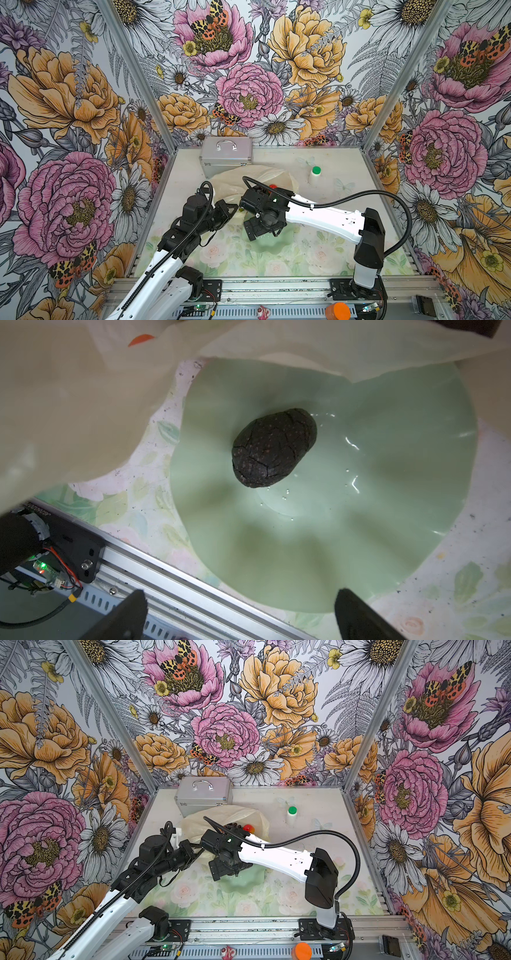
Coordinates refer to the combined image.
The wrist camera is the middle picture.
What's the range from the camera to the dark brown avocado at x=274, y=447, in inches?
6.1 in from the camera.
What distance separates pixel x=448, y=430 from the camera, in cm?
That's 14.9 cm.
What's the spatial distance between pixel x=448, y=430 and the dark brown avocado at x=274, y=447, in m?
Best guess: 0.120 m.
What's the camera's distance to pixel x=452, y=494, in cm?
Its depth is about 15.6 cm.
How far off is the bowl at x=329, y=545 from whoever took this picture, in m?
It's about 0.210 m away.
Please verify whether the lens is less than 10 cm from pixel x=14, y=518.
No.
